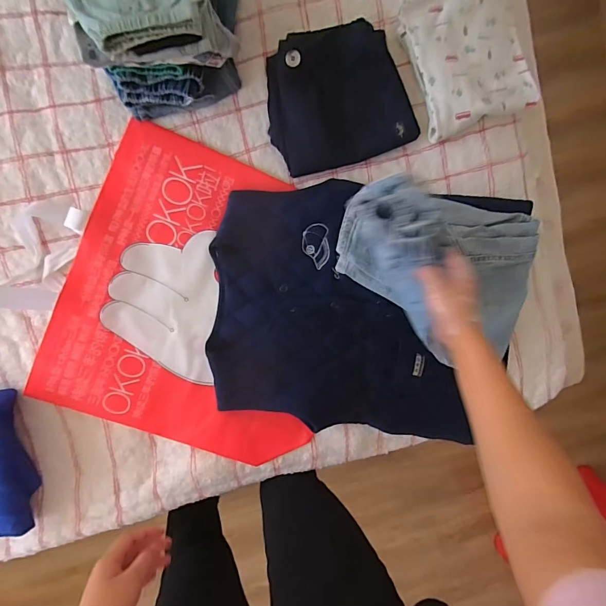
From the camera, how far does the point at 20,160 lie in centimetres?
55.8

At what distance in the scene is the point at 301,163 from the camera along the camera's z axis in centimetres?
58.3

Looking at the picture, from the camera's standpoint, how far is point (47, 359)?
1.847 feet

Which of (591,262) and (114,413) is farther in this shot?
(591,262)

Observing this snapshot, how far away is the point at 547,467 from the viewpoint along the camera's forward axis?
333mm

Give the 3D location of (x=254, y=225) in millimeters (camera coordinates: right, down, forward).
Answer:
(-74, -118, 577)

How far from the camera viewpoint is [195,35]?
1.478 feet

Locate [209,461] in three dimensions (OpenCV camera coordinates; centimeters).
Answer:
(-15.2, 25.6, 61.4)

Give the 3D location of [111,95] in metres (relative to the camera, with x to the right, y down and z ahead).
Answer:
(-0.285, -0.309, 0.565)

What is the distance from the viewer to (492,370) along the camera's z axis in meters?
0.390

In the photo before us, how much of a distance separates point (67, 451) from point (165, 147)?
19.84 inches

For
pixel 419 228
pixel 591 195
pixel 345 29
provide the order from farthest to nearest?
pixel 591 195, pixel 345 29, pixel 419 228

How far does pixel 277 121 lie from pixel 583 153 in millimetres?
1159

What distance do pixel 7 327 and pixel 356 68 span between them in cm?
65.3

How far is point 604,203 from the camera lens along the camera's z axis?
120.7cm

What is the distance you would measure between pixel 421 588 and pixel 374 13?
4.804 ft

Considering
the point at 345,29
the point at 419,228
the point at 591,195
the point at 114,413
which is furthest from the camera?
the point at 591,195

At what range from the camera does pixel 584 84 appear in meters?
1.176

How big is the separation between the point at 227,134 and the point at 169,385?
403 millimetres

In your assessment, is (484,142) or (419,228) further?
(484,142)

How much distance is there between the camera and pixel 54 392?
0.572 m

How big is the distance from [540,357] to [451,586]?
89.2 centimetres
